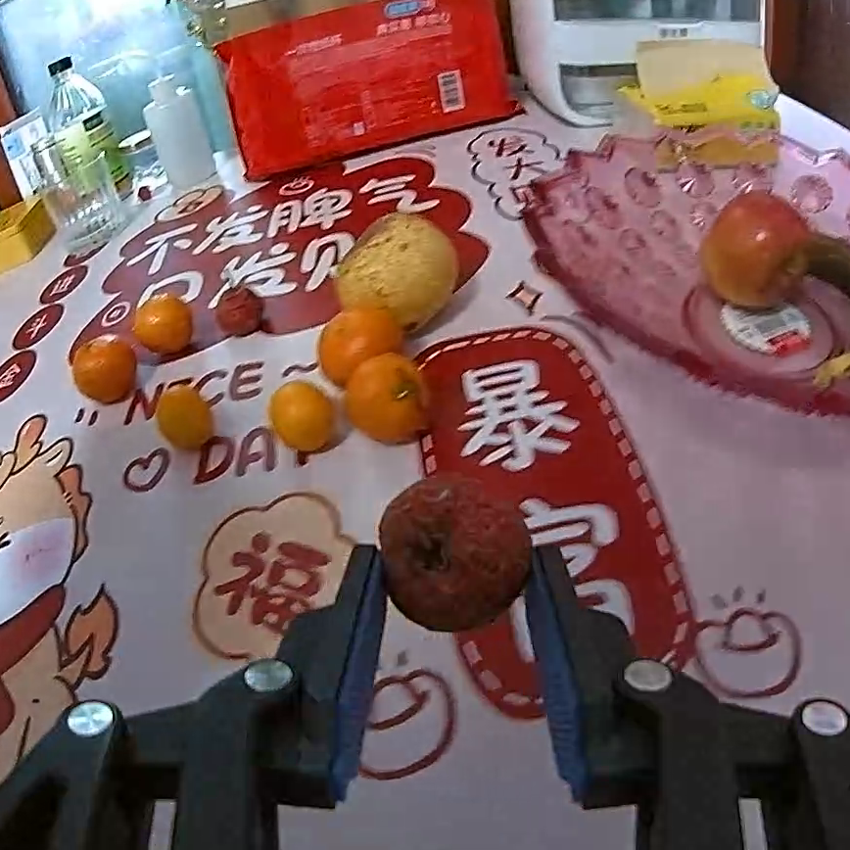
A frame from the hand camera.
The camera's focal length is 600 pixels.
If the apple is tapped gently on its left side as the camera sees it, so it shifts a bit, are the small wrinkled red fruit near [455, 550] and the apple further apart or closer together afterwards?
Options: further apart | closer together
further apart

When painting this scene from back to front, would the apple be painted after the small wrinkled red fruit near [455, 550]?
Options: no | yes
no

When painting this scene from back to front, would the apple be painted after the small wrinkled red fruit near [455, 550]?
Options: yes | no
no

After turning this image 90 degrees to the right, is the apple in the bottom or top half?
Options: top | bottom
bottom

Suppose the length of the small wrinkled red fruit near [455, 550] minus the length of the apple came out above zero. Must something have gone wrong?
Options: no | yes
yes

